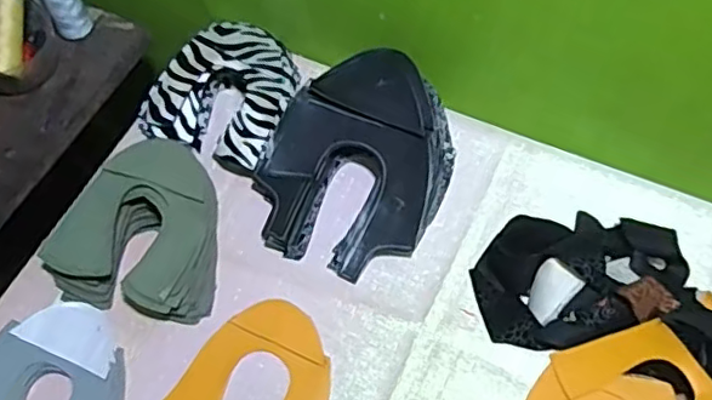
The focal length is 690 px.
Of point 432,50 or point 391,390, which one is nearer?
point 391,390

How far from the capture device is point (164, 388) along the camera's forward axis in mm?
691

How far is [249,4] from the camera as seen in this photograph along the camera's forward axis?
2.804ft

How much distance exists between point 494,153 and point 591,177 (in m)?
0.11

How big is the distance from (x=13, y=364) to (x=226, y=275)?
0.749ft

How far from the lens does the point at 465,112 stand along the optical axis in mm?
838

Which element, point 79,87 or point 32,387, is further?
point 79,87

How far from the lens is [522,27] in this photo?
0.72 meters

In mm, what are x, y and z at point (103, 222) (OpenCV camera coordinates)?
(-266, 25, 728)

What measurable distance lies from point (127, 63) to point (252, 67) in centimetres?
22.1

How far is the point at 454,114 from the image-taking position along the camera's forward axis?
83.3 cm

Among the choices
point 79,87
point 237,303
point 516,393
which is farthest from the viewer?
point 79,87

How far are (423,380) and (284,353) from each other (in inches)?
5.78

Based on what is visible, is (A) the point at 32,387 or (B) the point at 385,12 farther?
(B) the point at 385,12

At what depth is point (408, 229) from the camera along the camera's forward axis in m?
0.74

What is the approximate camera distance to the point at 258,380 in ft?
2.27

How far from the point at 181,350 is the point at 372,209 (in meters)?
0.25

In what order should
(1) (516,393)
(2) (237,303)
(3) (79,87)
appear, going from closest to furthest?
1. (1) (516,393)
2. (2) (237,303)
3. (3) (79,87)

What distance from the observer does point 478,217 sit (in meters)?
0.77

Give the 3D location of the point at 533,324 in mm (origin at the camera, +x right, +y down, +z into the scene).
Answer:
(179, 126, 688)

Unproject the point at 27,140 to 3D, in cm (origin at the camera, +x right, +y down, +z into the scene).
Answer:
(-41.4, -7.4, 87.8)

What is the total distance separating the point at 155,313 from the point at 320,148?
252mm

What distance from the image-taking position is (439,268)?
0.74m
